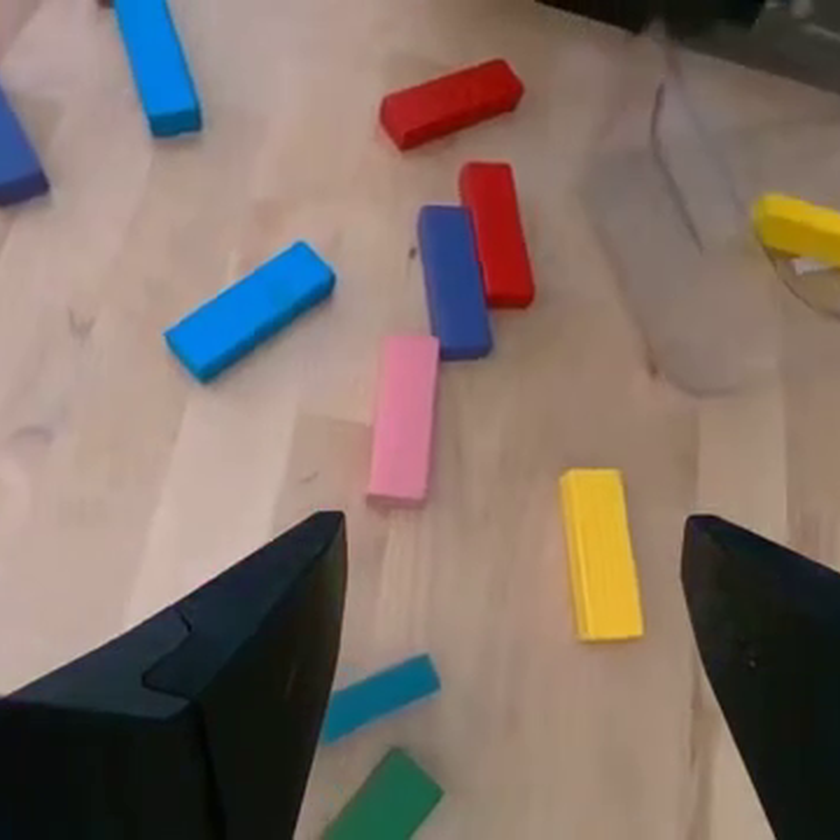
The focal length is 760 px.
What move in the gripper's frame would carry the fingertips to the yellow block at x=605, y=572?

Right: 5.6 centimeters, down: 11.0 centimeters, forward: 18.1 centimeters

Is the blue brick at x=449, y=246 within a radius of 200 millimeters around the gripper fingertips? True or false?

False

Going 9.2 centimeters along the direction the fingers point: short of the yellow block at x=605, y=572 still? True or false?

True

